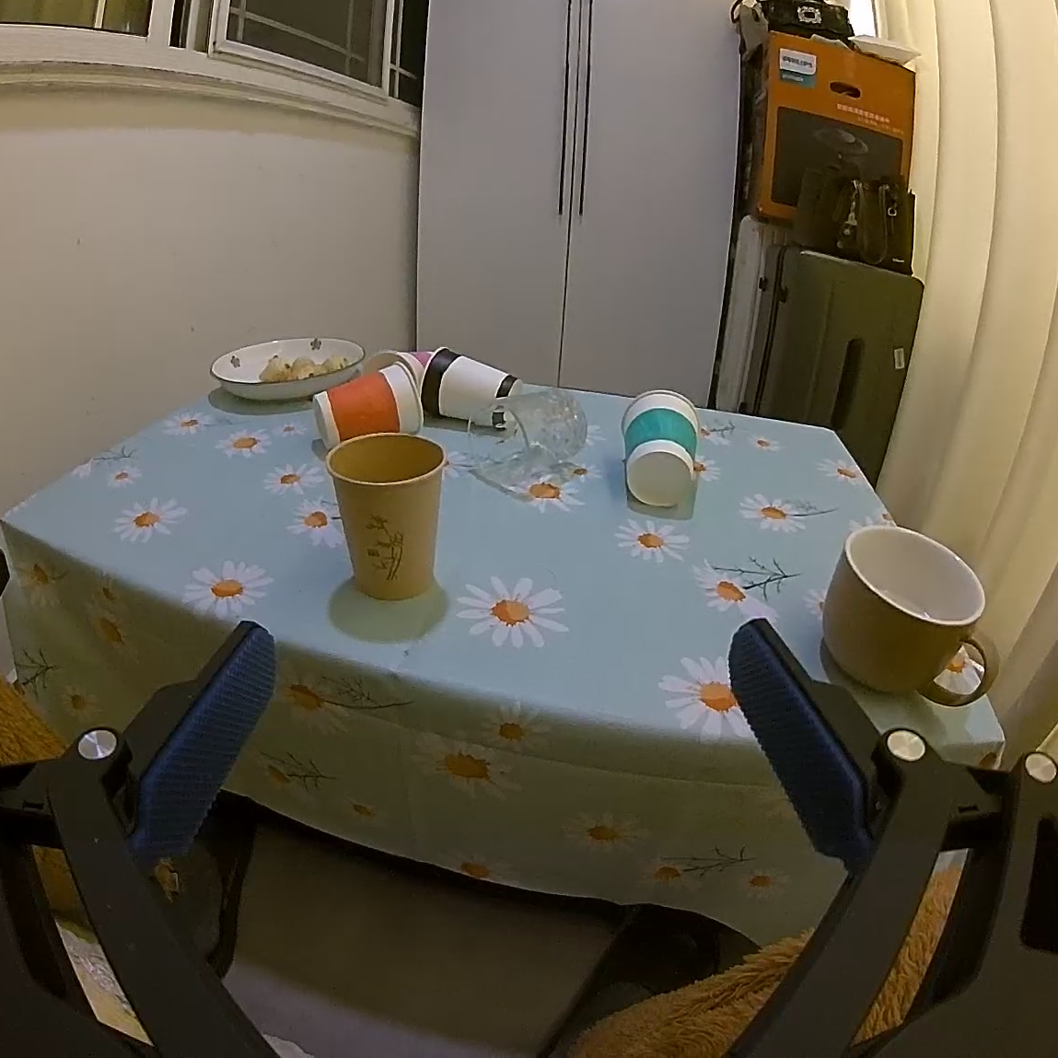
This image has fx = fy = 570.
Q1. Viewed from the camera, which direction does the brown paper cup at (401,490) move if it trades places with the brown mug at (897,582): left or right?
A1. Right.

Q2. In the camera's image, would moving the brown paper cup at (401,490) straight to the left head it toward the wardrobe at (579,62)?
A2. No.

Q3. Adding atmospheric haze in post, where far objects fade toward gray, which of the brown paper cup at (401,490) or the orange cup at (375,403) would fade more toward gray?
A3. The orange cup.

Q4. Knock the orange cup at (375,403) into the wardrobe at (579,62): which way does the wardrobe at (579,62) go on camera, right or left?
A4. Right.

